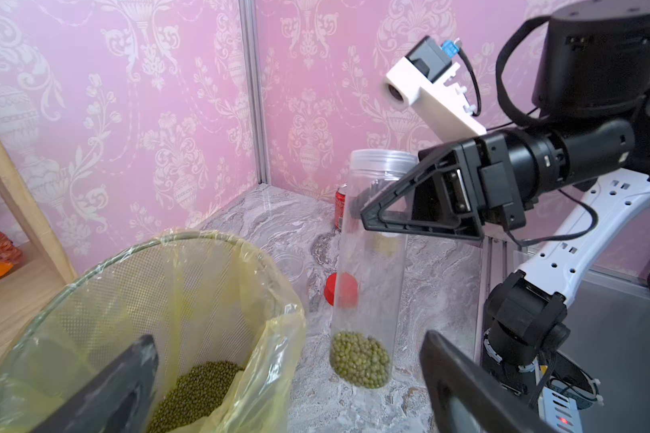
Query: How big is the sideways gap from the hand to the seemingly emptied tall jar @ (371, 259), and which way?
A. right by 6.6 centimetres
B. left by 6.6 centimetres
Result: A
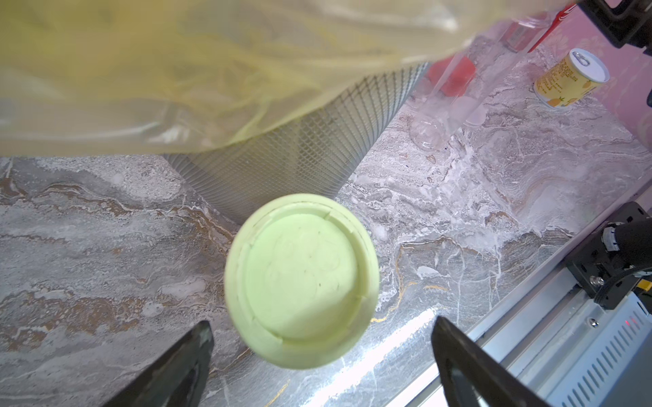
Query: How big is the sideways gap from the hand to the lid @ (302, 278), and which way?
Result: Left by 1.1 centimetres.
